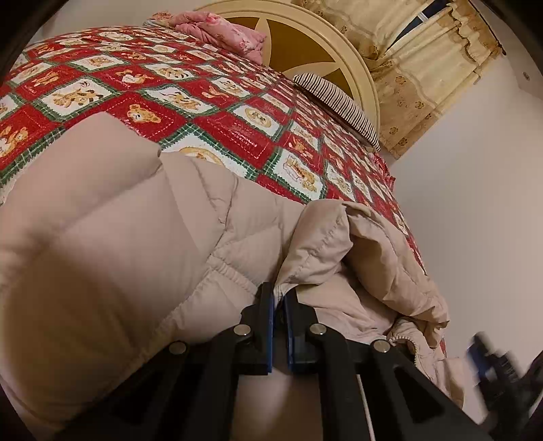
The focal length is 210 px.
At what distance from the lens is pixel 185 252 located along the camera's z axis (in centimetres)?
9.0

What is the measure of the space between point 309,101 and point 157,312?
103.9cm

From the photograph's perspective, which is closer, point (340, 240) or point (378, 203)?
point (340, 240)

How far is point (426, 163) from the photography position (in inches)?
52.80

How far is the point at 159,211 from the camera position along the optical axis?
8.1cm

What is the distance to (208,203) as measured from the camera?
0.364 feet

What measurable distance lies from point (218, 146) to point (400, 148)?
1636 mm

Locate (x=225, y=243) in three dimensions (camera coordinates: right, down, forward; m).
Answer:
(-0.026, 0.005, 0.110)

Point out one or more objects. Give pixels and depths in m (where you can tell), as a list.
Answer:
- jacket [111, 237]: 0.059 m
- headboard [315, 44]

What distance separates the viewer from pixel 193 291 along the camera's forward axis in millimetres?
88

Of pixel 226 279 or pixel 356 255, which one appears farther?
pixel 356 255

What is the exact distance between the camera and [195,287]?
0.09 meters

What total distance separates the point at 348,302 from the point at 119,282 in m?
0.13

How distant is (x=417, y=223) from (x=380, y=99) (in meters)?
1.02

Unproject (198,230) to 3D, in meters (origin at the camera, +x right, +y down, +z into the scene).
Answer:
(-0.038, -0.002, 0.100)

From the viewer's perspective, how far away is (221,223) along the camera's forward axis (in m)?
0.11

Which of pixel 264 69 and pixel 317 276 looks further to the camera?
pixel 264 69

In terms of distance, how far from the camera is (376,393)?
0.05 meters
